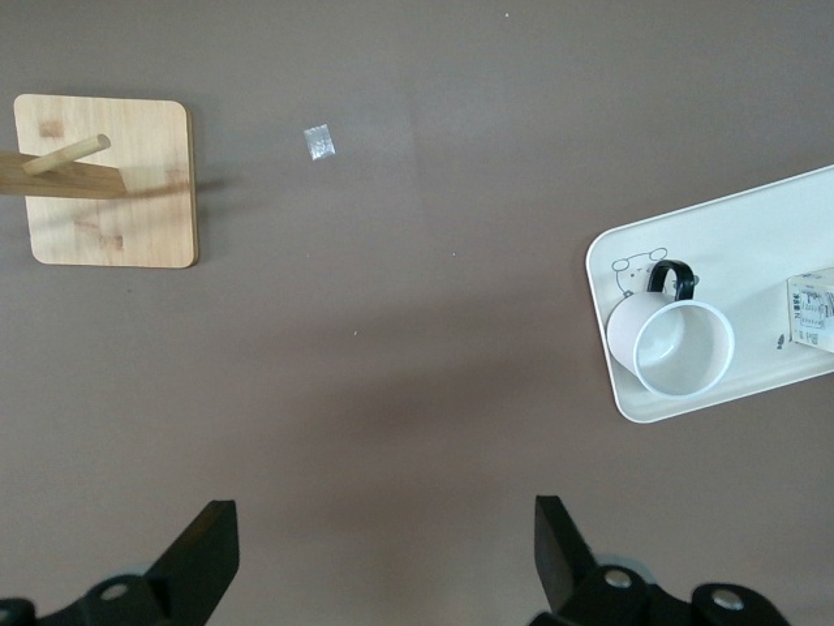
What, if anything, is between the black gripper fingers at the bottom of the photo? The gripper is open and isn't holding anything.
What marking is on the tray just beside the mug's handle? A cartoon animal line drawing
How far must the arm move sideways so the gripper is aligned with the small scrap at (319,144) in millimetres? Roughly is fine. left by 89
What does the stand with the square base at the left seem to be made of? It seems to be made of light-coloured wood.
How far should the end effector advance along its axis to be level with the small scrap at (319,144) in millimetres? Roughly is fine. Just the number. 348
